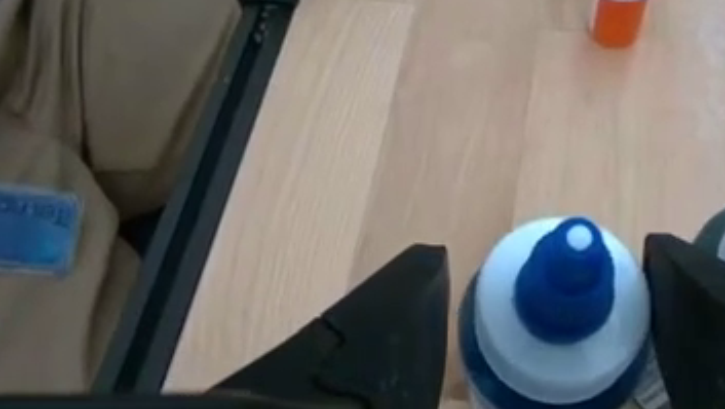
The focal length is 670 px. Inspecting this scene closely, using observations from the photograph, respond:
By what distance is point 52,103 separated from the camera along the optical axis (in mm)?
558

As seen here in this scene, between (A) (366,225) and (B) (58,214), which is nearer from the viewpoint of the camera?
(A) (366,225)

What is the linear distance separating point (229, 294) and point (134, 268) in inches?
13.56

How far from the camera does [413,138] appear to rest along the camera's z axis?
0.730ft

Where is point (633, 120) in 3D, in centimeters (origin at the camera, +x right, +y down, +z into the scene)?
(9.1, -2.8, 21.2)

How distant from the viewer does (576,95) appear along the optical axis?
0.219 m

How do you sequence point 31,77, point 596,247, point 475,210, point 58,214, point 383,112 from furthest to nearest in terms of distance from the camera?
point 31,77 → point 58,214 → point 383,112 → point 475,210 → point 596,247

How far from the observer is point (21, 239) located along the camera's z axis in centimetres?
50.0

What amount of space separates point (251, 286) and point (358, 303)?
0.134 m

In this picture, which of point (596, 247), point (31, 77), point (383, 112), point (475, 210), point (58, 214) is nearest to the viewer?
point (596, 247)

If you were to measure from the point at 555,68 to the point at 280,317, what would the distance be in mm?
122

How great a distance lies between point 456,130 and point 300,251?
0.064 metres

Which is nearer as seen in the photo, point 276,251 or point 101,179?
point 276,251

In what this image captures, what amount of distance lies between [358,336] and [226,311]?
0.143m

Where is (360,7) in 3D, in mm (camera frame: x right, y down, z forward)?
(-1, -74, 250)

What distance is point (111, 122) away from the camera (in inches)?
22.60

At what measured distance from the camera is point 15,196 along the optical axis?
1.690 ft

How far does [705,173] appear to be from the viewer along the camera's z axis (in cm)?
20.0

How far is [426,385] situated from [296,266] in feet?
0.423

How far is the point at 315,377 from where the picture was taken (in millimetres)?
65

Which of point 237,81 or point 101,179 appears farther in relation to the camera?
point 101,179

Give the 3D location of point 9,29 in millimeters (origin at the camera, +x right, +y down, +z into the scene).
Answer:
(-267, -136, 554)

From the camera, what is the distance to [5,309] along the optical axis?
18.68 inches
